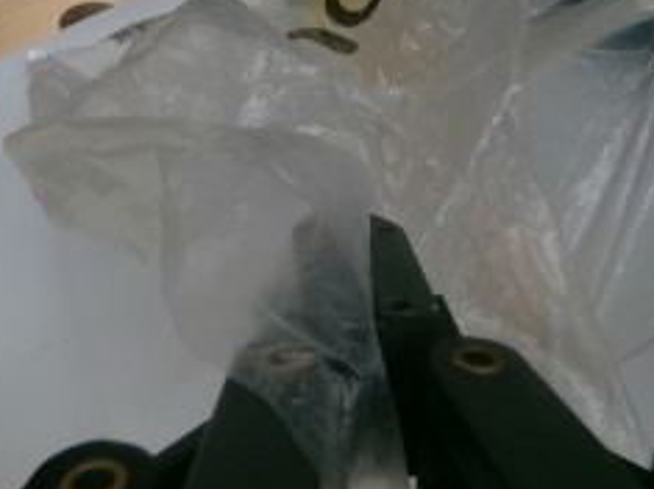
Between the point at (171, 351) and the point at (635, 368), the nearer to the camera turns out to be the point at (171, 351).
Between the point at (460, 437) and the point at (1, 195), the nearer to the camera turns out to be the point at (460, 437).
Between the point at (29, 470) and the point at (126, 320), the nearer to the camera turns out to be the point at (29, 470).
